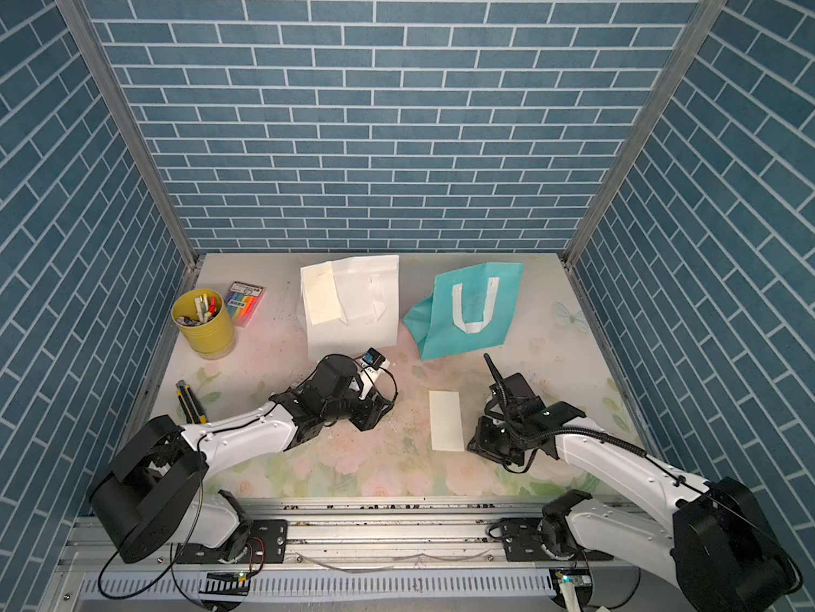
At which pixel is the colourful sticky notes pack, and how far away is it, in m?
(242, 300), 1.110 m
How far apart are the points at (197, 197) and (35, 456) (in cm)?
69.4
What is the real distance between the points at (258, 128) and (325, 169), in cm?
18.8
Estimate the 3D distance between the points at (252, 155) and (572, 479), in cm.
104.1
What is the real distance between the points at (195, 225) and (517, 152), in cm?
91.1
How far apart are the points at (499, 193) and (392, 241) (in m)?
0.337
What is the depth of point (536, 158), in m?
1.015
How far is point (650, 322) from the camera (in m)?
0.936
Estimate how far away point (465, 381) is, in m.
0.977
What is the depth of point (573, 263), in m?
1.272
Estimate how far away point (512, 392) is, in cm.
69.8
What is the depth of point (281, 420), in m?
0.598
